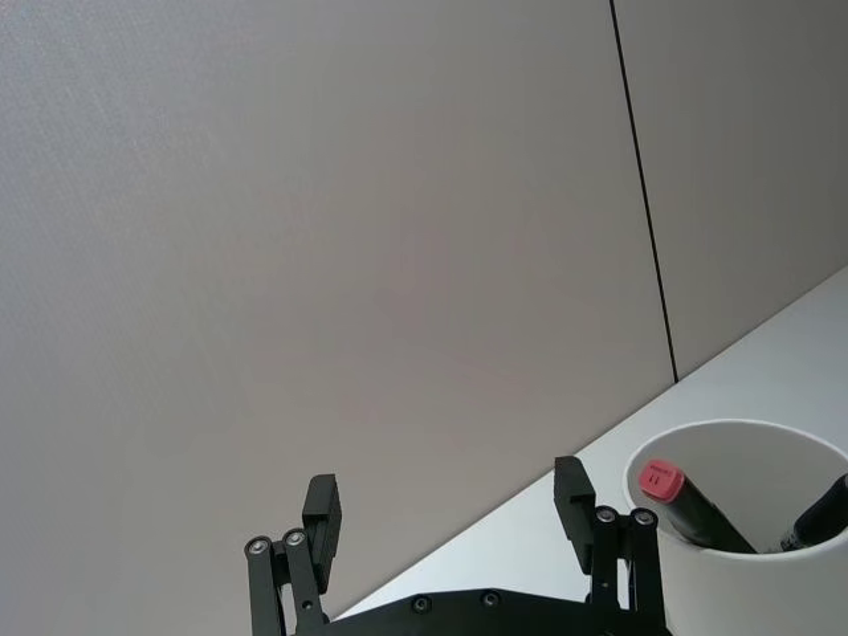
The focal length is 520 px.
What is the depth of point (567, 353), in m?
0.43
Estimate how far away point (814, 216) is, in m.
0.58
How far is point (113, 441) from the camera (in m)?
0.28
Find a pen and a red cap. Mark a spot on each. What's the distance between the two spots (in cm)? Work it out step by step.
Pen: at (696, 517), depth: about 18.2 cm
Red cap: at (660, 480), depth: about 18.0 cm
Offset across the image: about 2.0 cm
Depth offset = 18.2 - 18.0 = 0.2 cm
Straight-line distance = sqrt(offset across the image^2 + depth offset^2) = sqrt(2.0^2 + 0.2^2) = 2.0 cm
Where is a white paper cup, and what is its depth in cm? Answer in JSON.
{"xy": [763, 471], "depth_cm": 23.3}
